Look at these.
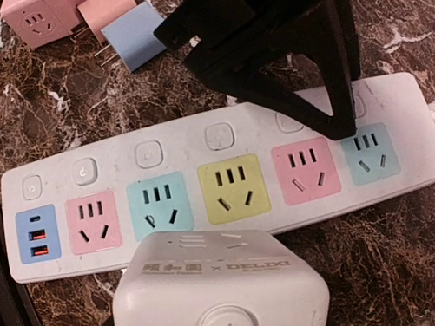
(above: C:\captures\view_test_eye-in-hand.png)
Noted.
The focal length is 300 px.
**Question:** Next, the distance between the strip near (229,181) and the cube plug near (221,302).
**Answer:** 100 millimetres.

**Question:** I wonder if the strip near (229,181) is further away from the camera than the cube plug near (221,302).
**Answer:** Yep.

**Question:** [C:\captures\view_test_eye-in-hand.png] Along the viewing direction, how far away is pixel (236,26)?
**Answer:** 103 millimetres.

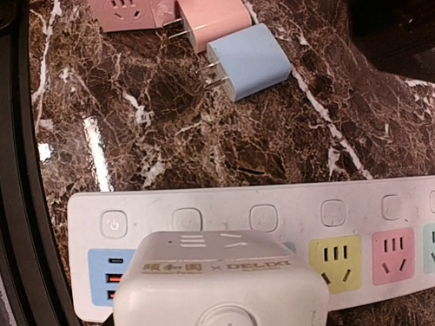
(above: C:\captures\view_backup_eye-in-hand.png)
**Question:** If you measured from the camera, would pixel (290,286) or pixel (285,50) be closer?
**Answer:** Pixel (290,286).

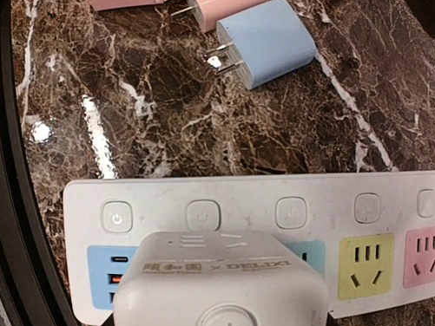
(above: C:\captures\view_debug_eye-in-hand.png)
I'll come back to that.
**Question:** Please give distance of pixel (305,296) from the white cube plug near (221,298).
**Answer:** 21 millimetres.

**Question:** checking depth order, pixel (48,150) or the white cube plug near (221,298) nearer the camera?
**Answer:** The white cube plug near (221,298).

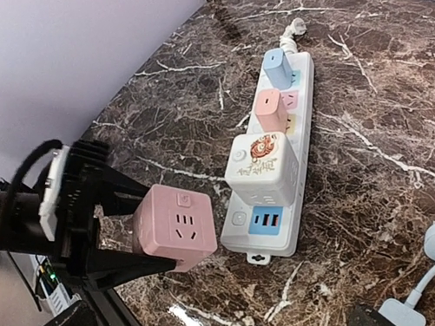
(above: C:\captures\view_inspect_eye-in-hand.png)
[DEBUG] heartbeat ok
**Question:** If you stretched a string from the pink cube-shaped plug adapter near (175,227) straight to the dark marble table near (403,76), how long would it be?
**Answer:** 356 millimetres.

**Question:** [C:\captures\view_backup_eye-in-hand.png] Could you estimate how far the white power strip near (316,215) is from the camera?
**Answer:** 161 millimetres.

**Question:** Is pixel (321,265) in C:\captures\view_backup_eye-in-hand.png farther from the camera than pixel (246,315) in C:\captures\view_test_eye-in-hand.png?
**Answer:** Yep.

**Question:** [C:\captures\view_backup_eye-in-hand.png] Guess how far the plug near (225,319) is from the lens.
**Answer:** 63 millimetres.

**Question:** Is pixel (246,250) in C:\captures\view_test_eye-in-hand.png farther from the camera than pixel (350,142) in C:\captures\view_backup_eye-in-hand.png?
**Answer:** Nope.

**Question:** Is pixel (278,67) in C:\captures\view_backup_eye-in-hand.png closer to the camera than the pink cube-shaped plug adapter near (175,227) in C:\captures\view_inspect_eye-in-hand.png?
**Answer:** Yep.

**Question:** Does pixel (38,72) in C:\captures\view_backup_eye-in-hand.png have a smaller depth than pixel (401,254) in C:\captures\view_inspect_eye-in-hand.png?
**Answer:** Yep.

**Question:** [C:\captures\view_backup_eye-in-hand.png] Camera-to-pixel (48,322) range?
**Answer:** 171 millimetres.

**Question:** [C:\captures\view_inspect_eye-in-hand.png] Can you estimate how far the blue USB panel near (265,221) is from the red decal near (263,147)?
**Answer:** 79 millimetres.

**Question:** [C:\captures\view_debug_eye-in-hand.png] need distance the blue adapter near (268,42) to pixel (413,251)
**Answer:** 141 millimetres.

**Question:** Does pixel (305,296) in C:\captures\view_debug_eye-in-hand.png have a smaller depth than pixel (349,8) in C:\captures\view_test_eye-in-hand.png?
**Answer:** Yep.

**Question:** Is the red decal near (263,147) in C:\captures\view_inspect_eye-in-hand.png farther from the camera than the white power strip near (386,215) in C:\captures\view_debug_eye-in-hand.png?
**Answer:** Yep.

